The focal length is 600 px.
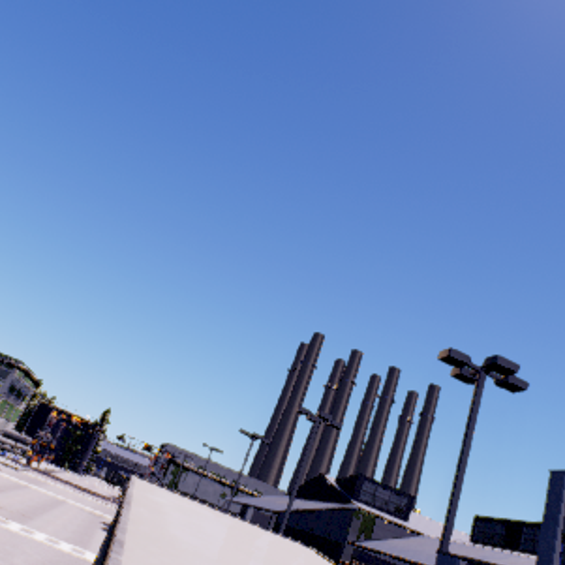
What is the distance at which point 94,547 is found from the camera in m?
36.7

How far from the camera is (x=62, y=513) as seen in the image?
158ft

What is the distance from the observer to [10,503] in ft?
133

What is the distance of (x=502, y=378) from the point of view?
16.8 m

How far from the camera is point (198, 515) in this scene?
674 centimetres

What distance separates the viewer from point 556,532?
23189 millimetres

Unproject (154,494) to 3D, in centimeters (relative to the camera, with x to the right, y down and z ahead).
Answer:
(-145, 238, 704)

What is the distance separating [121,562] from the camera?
282cm

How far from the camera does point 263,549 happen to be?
611 cm

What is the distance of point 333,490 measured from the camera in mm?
53643
